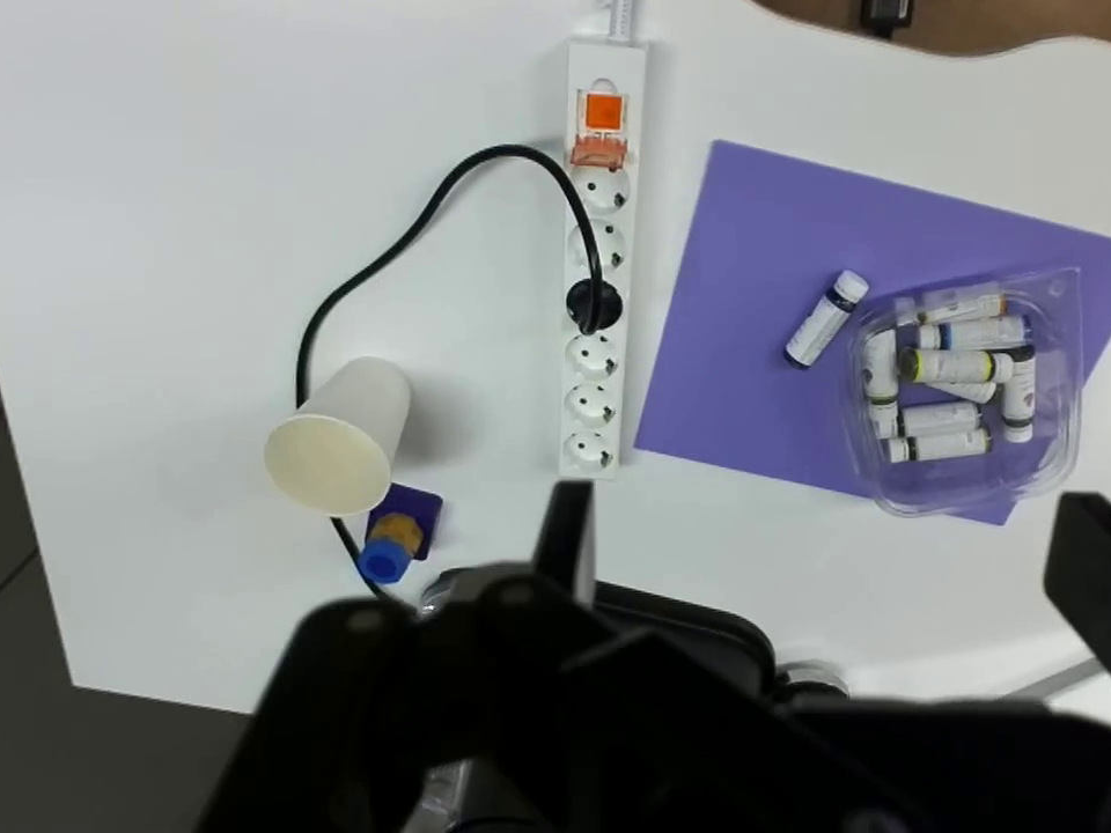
If every pixel's x were replaced by width minus x, which side would the paper cup located at <331, 449> land on, left or right?
right

If I nudge the long white power strip located at <609, 61> away from the paper cup located at <331, 449>, which way does it travel in the photo, left or right?
right

